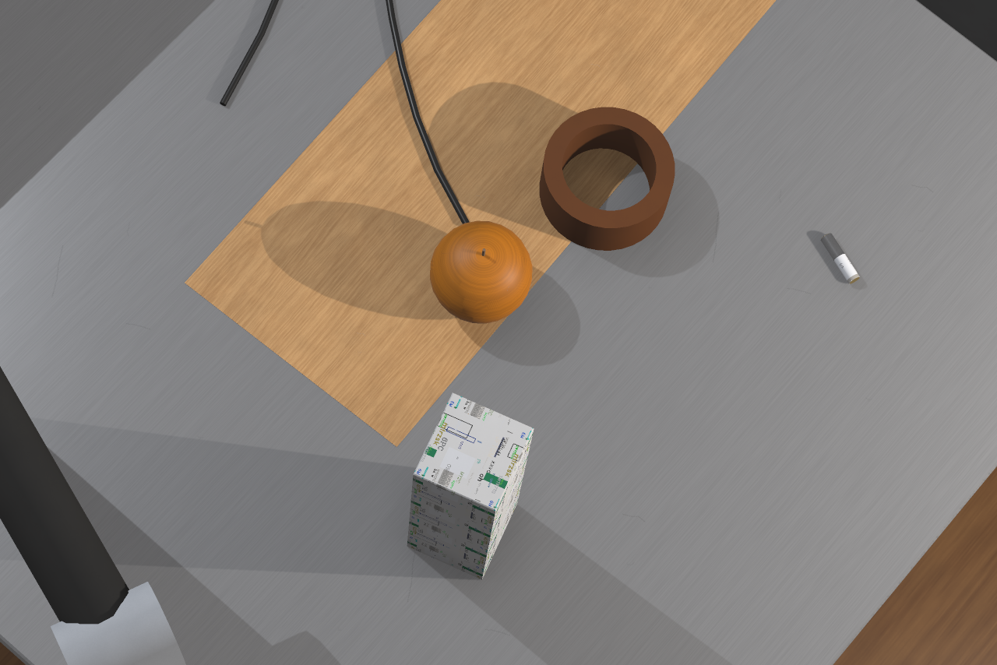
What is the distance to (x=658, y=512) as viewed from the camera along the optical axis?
79.39 inches

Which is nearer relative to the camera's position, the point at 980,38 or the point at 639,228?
the point at 639,228

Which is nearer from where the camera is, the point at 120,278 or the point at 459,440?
the point at 459,440

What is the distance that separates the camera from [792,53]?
7.092 ft

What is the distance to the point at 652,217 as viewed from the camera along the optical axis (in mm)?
2058

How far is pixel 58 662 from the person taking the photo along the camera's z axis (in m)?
1.949

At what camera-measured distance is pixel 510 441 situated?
182.7 centimetres

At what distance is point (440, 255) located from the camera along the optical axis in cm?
201.5

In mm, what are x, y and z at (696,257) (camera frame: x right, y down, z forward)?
(162, -61, 2093)

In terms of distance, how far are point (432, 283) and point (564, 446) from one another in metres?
0.166

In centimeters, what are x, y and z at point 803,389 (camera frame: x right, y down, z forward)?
(24.5, 4.6, 205.9)

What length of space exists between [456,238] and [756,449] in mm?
292

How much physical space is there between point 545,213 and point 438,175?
93 mm

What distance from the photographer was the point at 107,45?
212.9 cm

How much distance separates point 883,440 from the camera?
6.718 ft

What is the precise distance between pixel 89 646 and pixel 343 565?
48.6 cm

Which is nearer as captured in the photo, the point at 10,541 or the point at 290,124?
the point at 10,541
